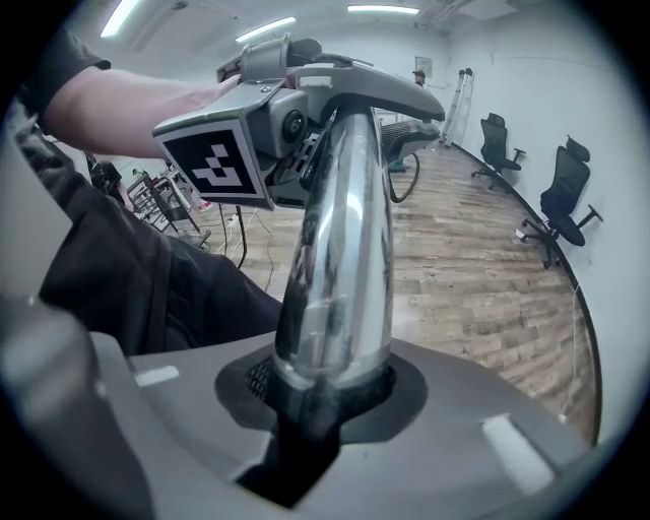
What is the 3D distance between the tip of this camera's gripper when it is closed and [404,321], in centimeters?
87.1

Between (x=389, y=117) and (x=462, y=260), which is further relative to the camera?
(x=389, y=117)

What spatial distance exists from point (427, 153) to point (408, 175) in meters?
1.32

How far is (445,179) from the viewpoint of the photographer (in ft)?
5.48

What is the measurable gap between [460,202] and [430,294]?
128.9 centimetres

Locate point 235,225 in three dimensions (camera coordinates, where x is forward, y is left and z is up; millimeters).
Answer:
(1561, 1003, 316)

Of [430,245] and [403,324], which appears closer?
[403,324]

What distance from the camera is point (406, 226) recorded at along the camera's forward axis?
3.989 feet

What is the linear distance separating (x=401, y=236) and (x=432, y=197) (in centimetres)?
78.8

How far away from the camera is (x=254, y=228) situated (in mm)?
1485

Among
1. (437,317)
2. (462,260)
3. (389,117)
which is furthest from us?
(389,117)

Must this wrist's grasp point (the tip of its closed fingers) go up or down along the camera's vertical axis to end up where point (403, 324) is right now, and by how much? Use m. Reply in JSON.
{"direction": "down", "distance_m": 0.342}

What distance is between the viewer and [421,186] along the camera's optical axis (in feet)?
5.22

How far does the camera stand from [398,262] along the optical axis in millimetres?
1016

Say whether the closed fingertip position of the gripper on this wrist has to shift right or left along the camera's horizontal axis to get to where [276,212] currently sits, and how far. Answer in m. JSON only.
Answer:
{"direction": "left", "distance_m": 0.514}

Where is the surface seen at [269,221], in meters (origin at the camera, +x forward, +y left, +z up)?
(1.507, 0.566, 0.331)

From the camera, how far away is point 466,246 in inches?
39.22

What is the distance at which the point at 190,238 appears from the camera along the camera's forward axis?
131.9cm

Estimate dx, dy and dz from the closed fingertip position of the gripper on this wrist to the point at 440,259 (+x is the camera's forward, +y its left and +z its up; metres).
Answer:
(0.865, -0.852, 0.014)

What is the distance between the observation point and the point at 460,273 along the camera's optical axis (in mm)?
872

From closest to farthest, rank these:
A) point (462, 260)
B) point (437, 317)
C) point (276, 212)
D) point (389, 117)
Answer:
1. point (437, 317)
2. point (462, 260)
3. point (276, 212)
4. point (389, 117)

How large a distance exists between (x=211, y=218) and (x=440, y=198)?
2839 mm

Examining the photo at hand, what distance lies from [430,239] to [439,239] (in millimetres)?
86

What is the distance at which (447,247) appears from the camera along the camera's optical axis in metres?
1.02

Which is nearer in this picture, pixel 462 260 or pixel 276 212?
pixel 462 260

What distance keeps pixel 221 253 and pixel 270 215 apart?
63.0 cm

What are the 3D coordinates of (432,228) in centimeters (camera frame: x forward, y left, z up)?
(116.6, -93.0, 22.7)
